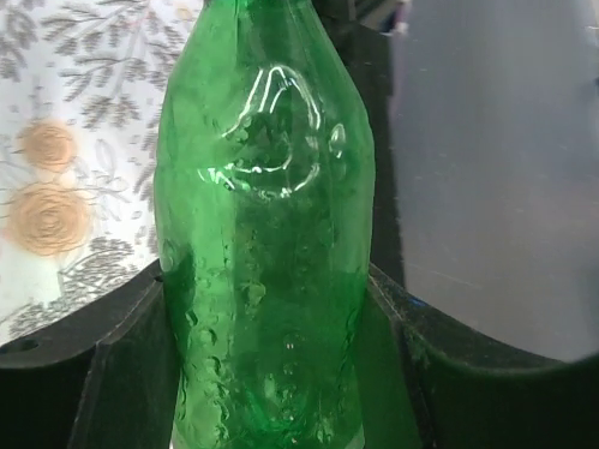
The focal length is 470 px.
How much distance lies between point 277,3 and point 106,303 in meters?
0.074

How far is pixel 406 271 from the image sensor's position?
37.0 centimetres

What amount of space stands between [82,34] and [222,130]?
0.241m

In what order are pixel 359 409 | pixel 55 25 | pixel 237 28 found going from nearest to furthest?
pixel 237 28 → pixel 359 409 → pixel 55 25

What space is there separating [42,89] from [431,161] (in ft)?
1.019

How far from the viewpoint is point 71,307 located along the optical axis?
0.786 feet

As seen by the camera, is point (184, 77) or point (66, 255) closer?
point (184, 77)

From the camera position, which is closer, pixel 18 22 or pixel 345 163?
pixel 345 163

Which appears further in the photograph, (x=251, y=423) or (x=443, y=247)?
(x=443, y=247)

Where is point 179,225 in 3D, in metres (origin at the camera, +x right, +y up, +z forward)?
(-0.026, 0.000, 0.101)

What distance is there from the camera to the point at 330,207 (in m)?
0.101

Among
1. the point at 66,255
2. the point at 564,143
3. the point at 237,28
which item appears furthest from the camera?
the point at 564,143

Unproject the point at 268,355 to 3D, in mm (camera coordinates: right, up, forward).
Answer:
(-7, -29, 106)

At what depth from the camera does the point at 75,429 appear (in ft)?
0.212

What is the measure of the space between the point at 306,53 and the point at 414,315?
59mm

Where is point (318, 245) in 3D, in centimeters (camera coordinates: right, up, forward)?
(0.4, -0.4, 10.2)

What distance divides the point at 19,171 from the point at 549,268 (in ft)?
1.513

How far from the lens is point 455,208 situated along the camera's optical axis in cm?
42.1

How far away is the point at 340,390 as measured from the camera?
0.117m

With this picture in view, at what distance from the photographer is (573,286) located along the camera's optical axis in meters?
0.485

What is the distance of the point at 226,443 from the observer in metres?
0.112

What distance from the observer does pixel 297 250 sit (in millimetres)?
100

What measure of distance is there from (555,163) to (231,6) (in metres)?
0.523
